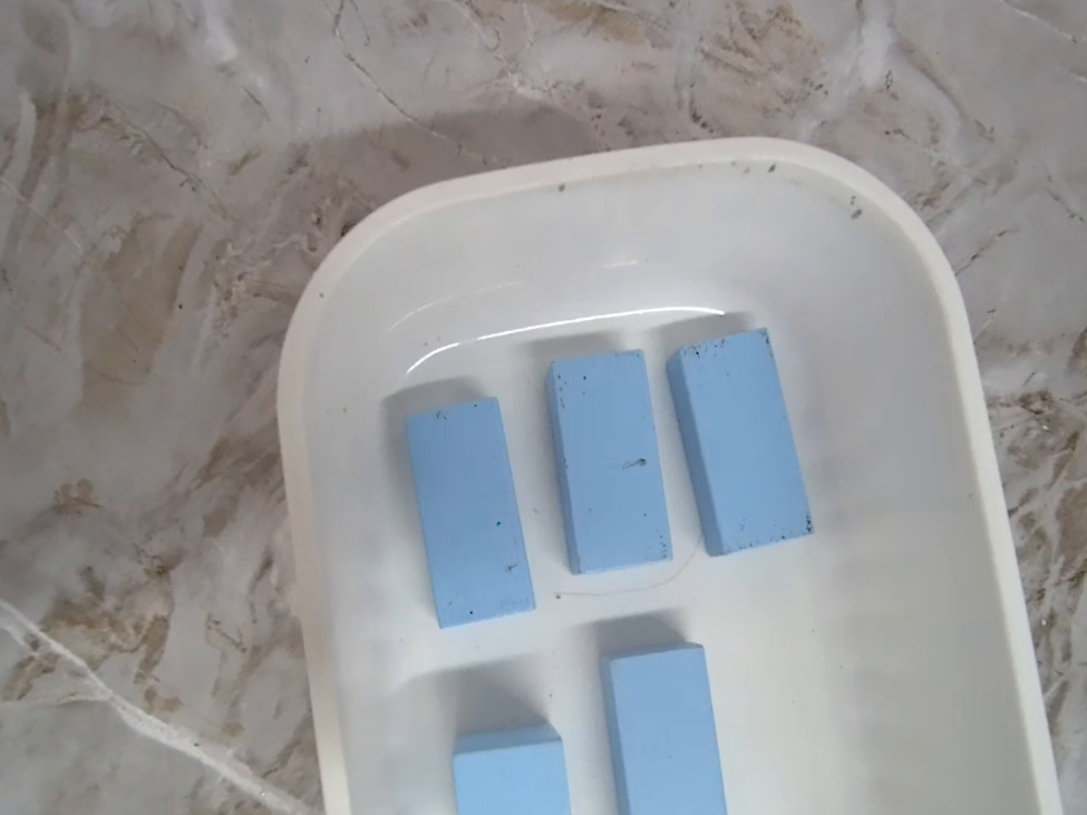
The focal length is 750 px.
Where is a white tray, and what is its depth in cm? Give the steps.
Position in the image: (991, 644)
Endpoints: (317, 728), (1029, 637)
Span in pixels = sqrt((1029 - 317)^2 + (728 - 637)^2) = 718 px
Real span: about 16.3 cm
Depth = focal length * real span / span in pixels = 750 * 16.3 / 718 = 17.0 cm
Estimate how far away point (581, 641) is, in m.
0.232
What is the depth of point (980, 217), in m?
0.249
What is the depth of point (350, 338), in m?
0.190
